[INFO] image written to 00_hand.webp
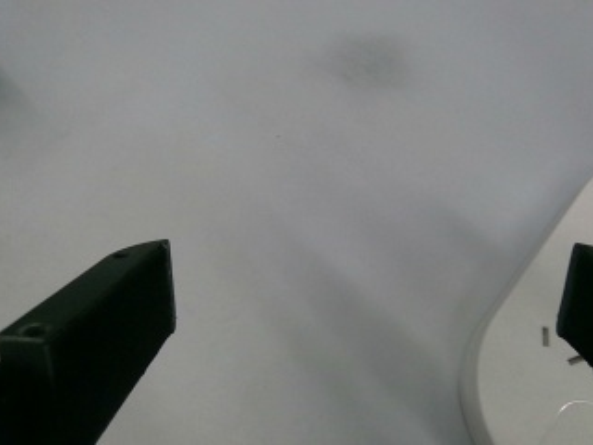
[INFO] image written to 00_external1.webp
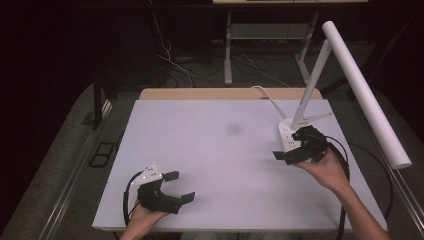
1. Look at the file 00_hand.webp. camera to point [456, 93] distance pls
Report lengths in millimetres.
252 mm
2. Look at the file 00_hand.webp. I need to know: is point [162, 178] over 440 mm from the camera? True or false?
False
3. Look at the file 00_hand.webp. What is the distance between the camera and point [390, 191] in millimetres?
227 mm
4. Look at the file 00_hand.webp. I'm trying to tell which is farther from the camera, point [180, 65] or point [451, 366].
Point [180, 65]
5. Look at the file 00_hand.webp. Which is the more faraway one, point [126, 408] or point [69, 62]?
Point [69, 62]
